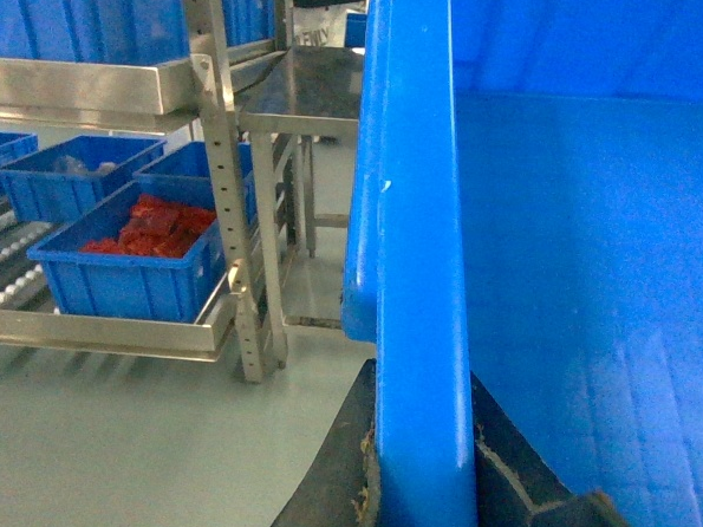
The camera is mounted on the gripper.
the point at (649, 516) z-depth ... 0.201m
the point at (143, 281) distance from lens ... 1.022m
range the point at (143, 281) to the point at (254, 140) ... 0.380m
range to the point at (676, 271) ... 0.254m
z offset the point at (212, 305) from the point at (123, 54) ... 0.330m
the point at (254, 140) depth value ... 1.018m
the point at (69, 78) depth ... 0.734m
